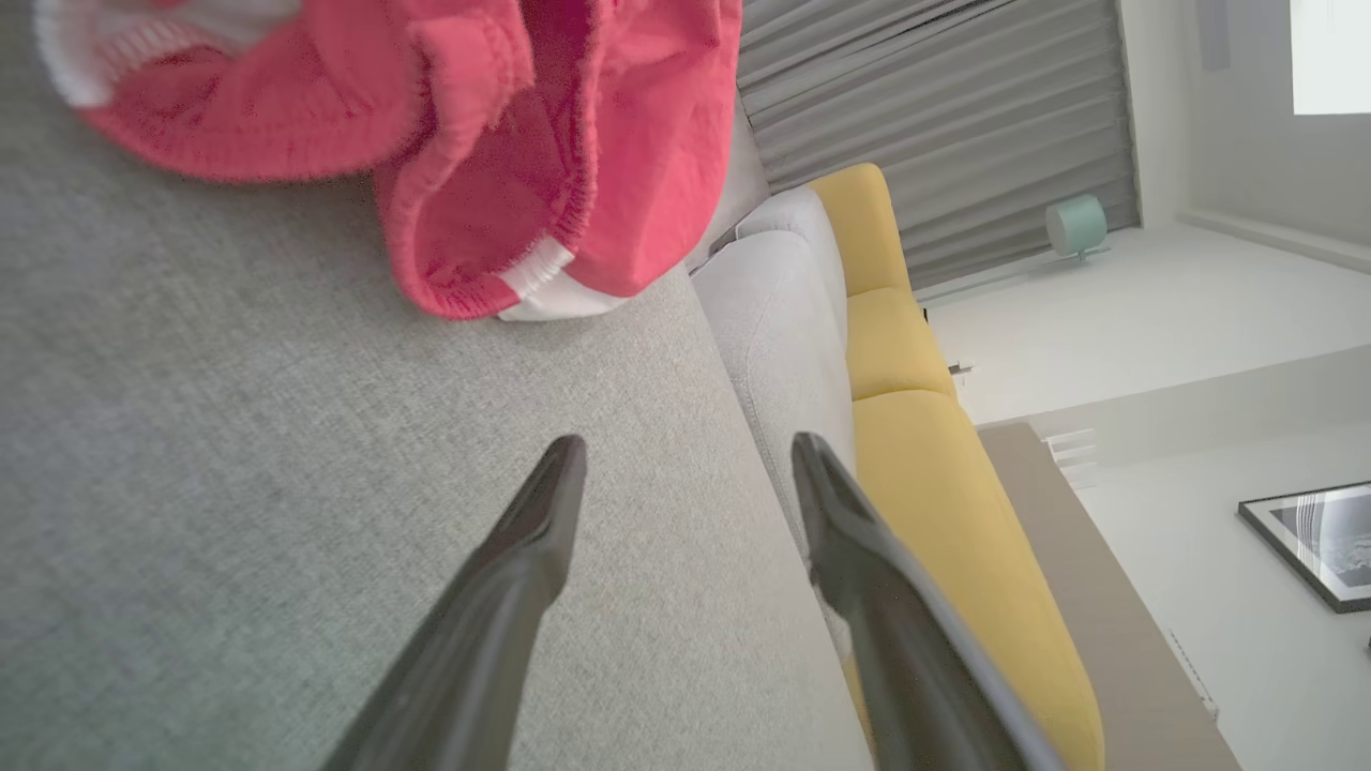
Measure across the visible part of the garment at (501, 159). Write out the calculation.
Physical size ≈ 18.3 cm
Edges: (144, 159), (726, 159)
Size in pixels = 726 − 144 = 582 px
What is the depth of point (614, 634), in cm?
19.4
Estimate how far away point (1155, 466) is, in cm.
175.7
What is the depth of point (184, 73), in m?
0.098
